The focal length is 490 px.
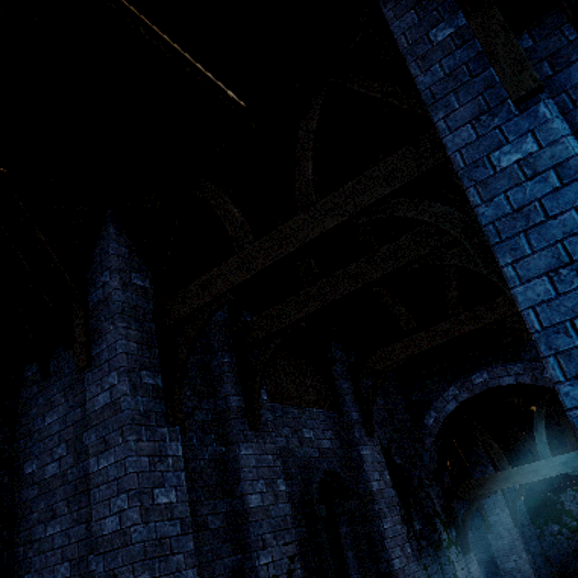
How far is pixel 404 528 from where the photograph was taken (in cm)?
988

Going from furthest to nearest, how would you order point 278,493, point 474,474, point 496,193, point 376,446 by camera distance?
point 474,474 → point 376,446 → point 278,493 → point 496,193

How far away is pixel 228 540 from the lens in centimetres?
643

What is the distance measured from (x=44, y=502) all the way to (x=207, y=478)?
234 centimetres

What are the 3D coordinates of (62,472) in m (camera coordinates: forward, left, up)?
(6.69, 3.15, -2.58)

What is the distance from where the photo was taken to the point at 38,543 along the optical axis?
21.6ft

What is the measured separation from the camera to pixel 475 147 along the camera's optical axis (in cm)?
402

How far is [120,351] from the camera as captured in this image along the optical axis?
615 centimetres

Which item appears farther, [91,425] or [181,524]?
[91,425]

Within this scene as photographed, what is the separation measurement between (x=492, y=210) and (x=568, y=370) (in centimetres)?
134

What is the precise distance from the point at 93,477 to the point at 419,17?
6.13 metres

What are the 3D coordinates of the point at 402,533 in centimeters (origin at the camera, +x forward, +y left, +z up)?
(974, -239, -513)

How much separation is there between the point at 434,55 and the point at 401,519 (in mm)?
8960

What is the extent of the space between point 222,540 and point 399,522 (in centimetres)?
500

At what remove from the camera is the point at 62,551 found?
246 inches

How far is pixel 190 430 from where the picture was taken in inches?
269

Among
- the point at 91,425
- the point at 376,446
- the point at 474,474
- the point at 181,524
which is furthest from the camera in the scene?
the point at 474,474

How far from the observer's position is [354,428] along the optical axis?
10.2m

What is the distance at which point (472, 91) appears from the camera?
4.18m

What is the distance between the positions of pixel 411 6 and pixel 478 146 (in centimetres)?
177

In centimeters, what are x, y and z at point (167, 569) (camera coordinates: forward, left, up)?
(521, 134, -313)

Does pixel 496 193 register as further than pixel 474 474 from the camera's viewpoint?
No

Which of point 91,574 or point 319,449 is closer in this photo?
point 91,574
